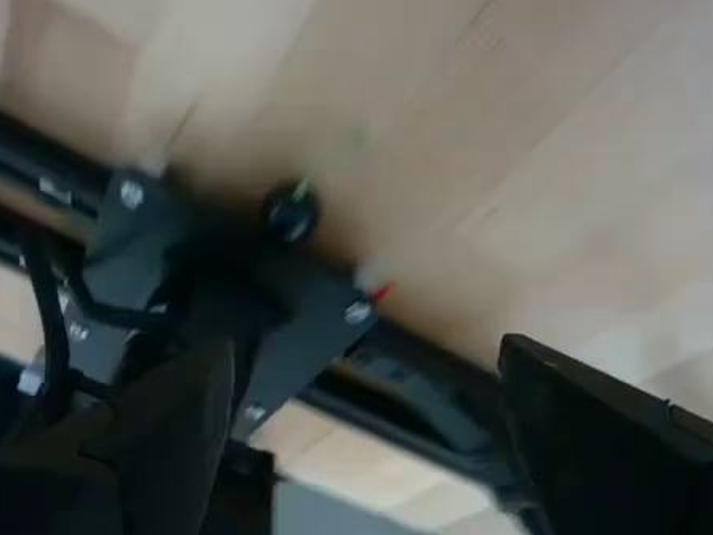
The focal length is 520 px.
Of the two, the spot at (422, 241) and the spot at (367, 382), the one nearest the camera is the spot at (422, 241).
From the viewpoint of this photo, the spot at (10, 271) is 27.7 cm away.
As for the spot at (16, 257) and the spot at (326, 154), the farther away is the spot at (16, 257).
